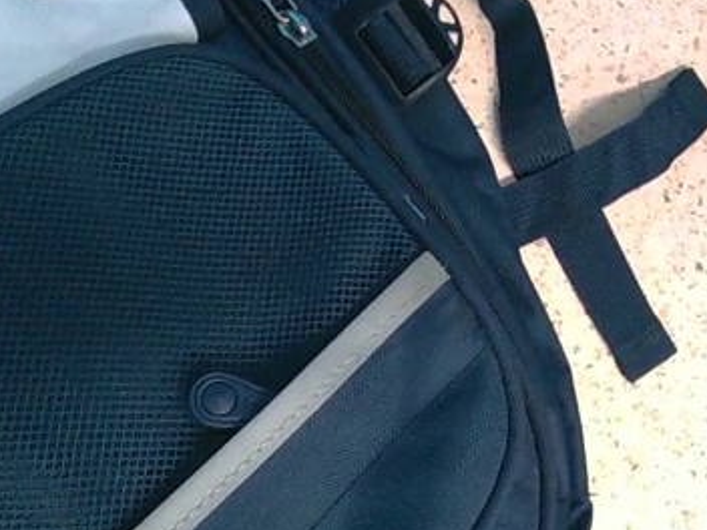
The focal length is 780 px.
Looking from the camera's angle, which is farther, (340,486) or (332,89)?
(332,89)

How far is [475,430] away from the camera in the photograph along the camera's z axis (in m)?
0.21

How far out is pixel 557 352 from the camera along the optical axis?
0.25 m

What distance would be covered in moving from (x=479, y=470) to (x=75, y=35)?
0.16 metres

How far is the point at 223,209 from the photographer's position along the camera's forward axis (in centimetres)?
21.3

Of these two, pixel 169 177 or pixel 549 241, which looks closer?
pixel 169 177

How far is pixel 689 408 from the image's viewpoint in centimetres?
30.3

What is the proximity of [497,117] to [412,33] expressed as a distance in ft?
0.20

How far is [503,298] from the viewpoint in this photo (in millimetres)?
243

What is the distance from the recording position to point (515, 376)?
21.4 cm

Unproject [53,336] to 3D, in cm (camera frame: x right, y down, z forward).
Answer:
(-7.3, 1.8, 19.1)

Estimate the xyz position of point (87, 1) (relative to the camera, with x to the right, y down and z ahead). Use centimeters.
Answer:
(-7.3, -7.2, 22.1)

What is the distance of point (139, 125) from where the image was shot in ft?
0.69

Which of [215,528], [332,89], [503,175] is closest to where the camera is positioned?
[215,528]

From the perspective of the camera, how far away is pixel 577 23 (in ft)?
1.07

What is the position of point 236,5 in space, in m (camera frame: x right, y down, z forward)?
(-0.036, -0.079, 0.244)

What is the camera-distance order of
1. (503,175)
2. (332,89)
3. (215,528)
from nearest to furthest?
(215,528) → (332,89) → (503,175)

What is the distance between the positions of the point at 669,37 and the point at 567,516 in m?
0.21

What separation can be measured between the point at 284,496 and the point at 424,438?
3.9cm

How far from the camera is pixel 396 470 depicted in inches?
7.86

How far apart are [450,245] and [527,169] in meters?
0.09

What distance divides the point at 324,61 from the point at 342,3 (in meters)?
0.03

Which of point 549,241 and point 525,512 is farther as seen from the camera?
point 549,241
